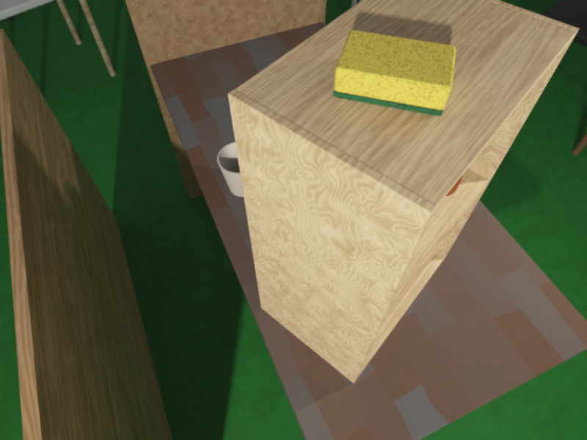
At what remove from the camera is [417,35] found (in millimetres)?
443

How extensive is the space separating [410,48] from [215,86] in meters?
0.871

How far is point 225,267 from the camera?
5.054 ft

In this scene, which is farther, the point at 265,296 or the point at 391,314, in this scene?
the point at 391,314

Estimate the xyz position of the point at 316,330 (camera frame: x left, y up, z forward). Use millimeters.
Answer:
(-36, -172, 659)

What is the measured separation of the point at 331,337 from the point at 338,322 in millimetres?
72

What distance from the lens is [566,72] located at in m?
2.198

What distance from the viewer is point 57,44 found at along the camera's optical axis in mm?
2344

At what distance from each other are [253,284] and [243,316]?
25.83 inches

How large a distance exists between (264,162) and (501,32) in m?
0.285

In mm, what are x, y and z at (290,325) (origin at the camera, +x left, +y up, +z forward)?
(4, -182, 733)

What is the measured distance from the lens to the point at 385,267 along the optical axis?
0.403 metres

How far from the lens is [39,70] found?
2.208 m

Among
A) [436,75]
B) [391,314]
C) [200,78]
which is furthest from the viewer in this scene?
[200,78]

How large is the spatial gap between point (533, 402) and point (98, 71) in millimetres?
2373

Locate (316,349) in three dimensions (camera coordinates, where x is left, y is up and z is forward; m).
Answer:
(-0.040, -0.222, 0.725)

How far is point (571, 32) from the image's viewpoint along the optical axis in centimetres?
44.6

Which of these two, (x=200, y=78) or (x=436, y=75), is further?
(x=200, y=78)

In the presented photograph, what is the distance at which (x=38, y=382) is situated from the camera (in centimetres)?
55.1

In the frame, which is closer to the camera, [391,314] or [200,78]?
[391,314]

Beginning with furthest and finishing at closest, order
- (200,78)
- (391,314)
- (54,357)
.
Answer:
(200,78)
(391,314)
(54,357)

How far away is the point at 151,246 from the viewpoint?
1593 millimetres

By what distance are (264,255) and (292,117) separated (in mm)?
270
